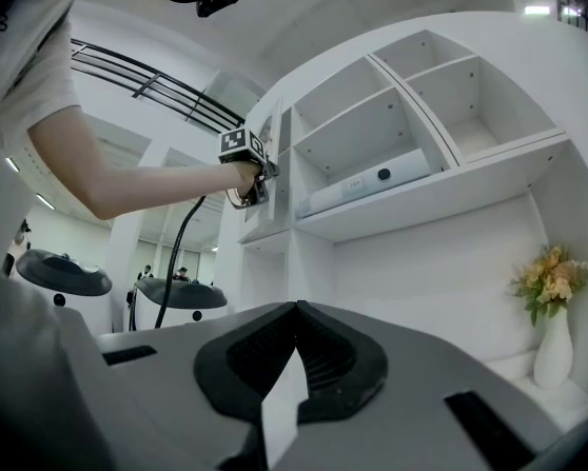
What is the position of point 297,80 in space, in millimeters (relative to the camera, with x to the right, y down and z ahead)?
(35, -1656, 1275)

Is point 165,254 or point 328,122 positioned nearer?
point 328,122

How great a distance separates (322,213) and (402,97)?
385 mm

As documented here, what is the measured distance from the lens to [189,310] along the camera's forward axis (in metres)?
0.69

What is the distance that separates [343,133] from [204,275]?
6147 mm

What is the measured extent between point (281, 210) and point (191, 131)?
194.7 cm

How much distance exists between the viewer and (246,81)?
2.59 meters

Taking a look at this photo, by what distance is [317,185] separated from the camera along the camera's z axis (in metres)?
0.60

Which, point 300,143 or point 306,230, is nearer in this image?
point 306,230

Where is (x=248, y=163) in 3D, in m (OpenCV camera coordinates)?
(-0.094, -0.145, 0.300)

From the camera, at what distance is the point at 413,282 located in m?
0.39

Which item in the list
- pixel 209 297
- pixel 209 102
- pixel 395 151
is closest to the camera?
pixel 395 151

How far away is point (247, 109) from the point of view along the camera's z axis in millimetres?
3318

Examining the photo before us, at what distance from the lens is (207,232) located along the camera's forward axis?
439.0 centimetres

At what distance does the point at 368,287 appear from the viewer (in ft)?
1.57

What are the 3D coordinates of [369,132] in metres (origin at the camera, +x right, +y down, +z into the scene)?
(0.258, -0.349, 0.450)

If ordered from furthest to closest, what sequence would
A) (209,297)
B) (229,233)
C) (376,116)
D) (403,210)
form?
(229,233) → (209,297) → (376,116) → (403,210)

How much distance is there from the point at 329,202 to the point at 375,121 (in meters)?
0.34

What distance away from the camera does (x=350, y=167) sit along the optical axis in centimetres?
61.9

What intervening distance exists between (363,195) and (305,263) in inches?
9.55

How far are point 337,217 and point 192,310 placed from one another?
81.7 cm

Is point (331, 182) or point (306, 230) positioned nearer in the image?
point (306, 230)

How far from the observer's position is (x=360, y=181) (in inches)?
12.24
